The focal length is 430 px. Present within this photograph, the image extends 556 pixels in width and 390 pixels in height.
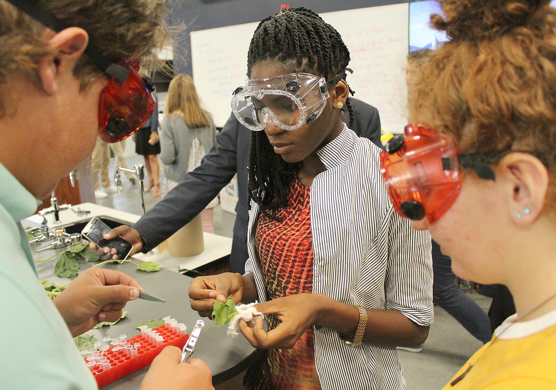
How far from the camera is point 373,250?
132 centimetres

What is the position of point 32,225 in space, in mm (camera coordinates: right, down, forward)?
(-1676, 210, 2930)

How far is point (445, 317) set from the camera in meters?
3.88

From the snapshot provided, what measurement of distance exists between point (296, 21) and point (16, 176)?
99 centimetres

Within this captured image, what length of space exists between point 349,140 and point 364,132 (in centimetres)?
96

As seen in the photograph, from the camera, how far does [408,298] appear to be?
1316mm

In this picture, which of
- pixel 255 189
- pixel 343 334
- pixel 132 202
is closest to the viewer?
pixel 343 334

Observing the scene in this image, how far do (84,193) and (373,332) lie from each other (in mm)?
4632

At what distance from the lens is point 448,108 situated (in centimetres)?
71

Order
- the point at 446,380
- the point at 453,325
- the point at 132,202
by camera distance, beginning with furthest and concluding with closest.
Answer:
the point at 132,202
the point at 453,325
the point at 446,380

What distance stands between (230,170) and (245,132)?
0.80 ft

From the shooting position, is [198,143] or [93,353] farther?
[198,143]

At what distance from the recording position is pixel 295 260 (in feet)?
4.54

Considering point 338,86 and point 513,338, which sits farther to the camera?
point 338,86

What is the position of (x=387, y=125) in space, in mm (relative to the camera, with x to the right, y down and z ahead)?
(1286, -818, 5027)

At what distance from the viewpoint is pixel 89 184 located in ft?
17.1

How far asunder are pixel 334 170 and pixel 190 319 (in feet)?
2.64

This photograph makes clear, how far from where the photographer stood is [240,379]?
5.02 feet

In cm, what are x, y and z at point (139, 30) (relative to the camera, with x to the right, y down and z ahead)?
(-26, -31, 80)

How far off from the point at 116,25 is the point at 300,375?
3.74 ft

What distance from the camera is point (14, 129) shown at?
66cm

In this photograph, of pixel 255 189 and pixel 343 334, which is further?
pixel 255 189

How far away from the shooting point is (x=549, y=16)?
2.06 ft
